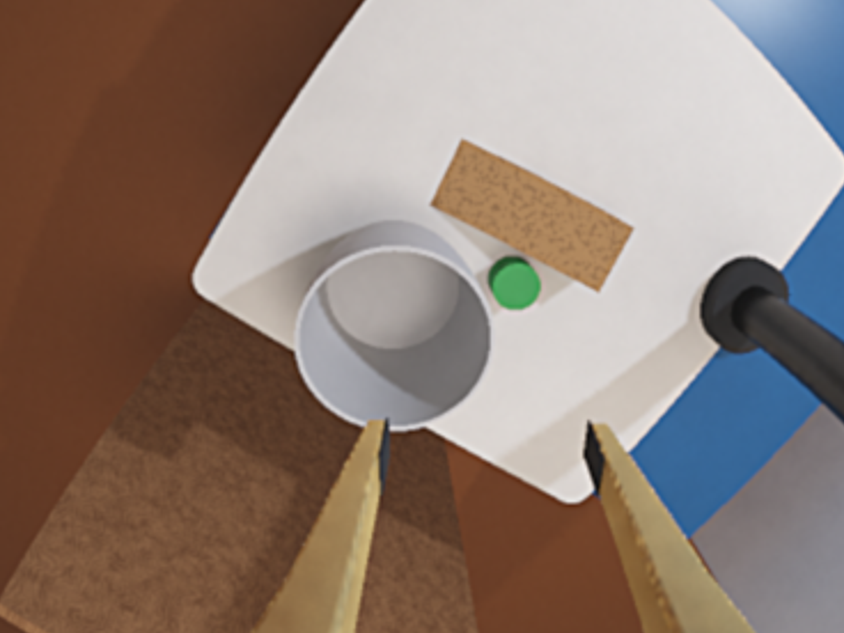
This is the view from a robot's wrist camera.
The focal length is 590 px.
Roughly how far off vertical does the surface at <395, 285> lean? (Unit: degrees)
about 90°

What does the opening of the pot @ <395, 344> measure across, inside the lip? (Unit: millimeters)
about 119 mm

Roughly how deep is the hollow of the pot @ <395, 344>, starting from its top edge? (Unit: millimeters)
about 107 mm

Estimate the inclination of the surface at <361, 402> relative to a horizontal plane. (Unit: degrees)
about 89°

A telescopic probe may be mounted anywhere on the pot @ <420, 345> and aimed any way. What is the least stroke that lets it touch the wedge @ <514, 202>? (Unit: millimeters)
about 16 mm

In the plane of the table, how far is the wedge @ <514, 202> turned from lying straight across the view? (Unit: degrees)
about 25°

